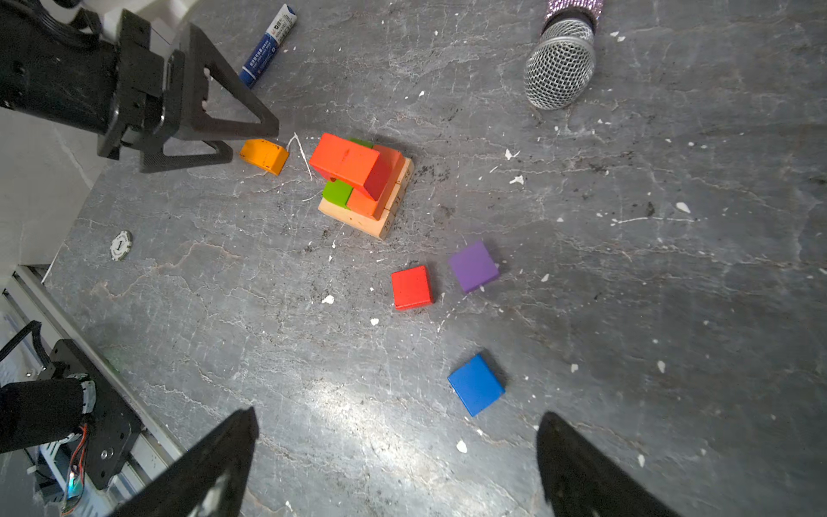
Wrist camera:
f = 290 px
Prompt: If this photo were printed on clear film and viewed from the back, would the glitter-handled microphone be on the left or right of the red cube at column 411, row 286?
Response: left

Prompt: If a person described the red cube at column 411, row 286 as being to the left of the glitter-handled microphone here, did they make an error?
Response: no

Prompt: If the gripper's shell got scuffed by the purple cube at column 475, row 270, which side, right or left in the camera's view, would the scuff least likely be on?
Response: left

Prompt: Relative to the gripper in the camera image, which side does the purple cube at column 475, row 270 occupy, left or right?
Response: right

